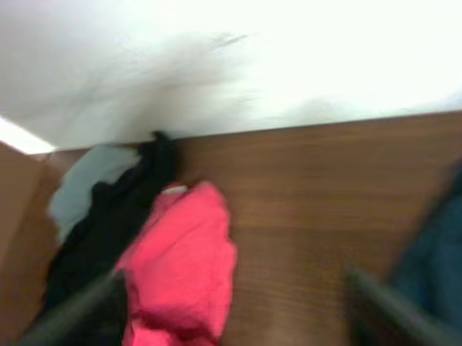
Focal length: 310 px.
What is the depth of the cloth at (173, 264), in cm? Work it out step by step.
True size ≈ 15.7 cm
Opposite edges: (117, 266), (235, 263)
Apparent size = √((235 − 117)² + (266 − 263)²) = 118 px
Depth = focal length × true size ÷ apparent size = 310 × 15.7 ÷ 118 = 41.2 cm
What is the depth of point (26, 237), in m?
0.591
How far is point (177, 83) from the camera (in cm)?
41.1
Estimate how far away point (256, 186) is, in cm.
44.1
